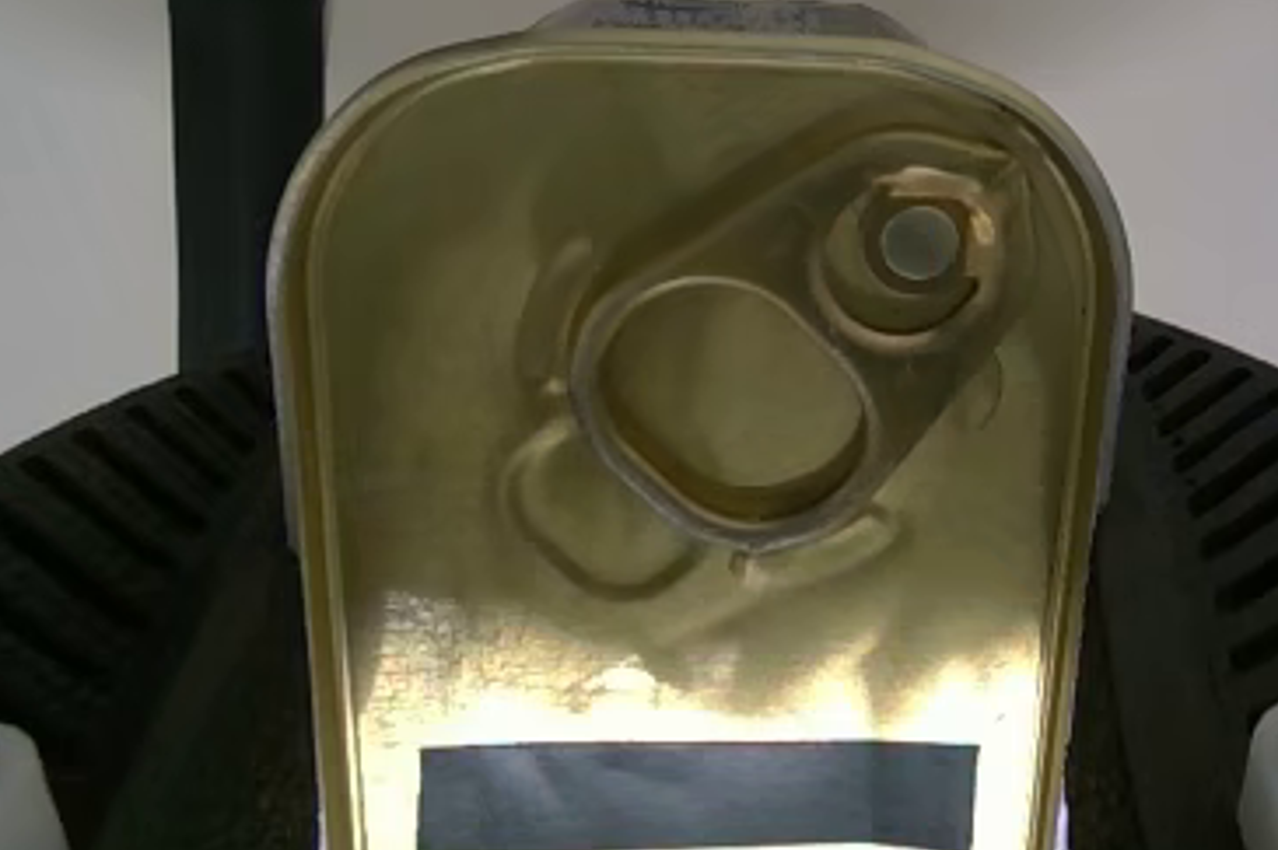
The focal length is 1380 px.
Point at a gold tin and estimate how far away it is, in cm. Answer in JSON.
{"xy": [695, 334], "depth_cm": 8.5}
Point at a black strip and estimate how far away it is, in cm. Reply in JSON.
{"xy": [617, 795], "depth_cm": 9.2}
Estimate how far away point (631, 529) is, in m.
0.088
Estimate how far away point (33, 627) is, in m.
0.077
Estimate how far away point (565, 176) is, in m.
0.083
